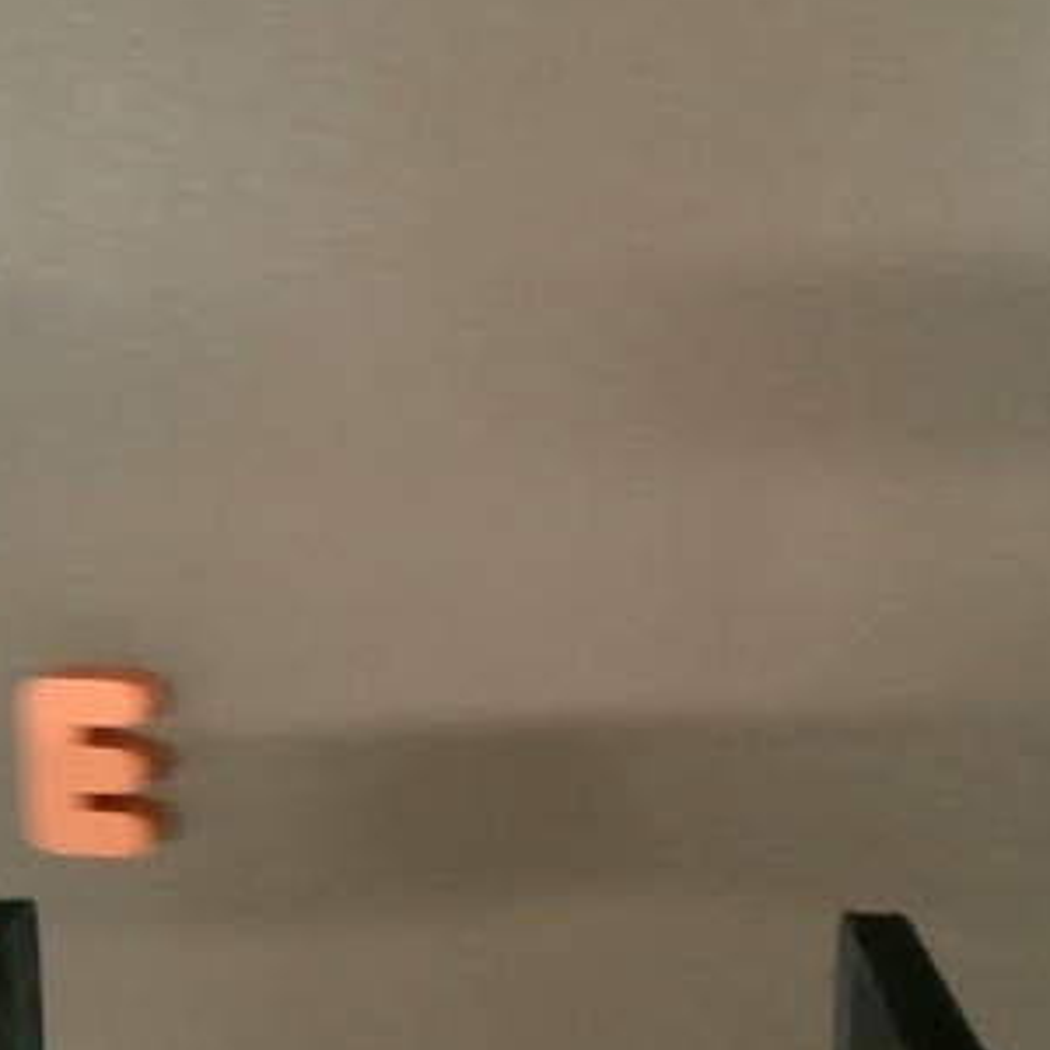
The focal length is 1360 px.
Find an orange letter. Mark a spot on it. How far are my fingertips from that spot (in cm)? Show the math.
Where the fingertips would meet: at (440, 976), depth ≈ 16.4 cm
Orange letter: at (82, 761), depth ≈ 22.9 cm
Forward = object depth - fingertip depth = 22.9 - 16.4 = 6.5 cm
Right of the fingertips ≈ -6.5 cm
Down from the fingertips ≈ -1.2 cm
Distance = √(forward² + right² + down²) = √(6.5² + (-6.5)² + (-1.2)²) = 9.3 cm
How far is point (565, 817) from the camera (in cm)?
23.0
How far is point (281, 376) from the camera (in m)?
0.222
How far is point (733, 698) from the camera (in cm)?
22.5
